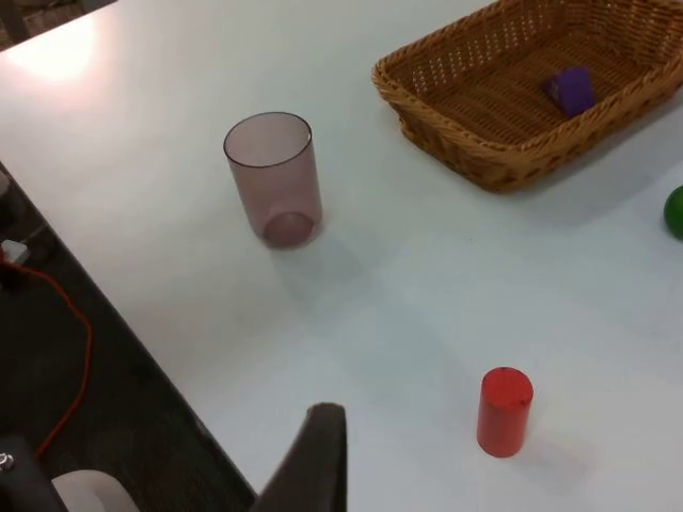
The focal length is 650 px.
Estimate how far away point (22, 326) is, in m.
1.59
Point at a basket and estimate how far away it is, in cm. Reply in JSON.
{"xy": [470, 149], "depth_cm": 52.1}
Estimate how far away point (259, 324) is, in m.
0.50
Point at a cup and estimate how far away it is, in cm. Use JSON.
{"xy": [272, 176], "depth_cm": 48.9}
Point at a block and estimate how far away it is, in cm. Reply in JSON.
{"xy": [571, 90], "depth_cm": 61.2}
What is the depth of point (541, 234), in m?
0.53
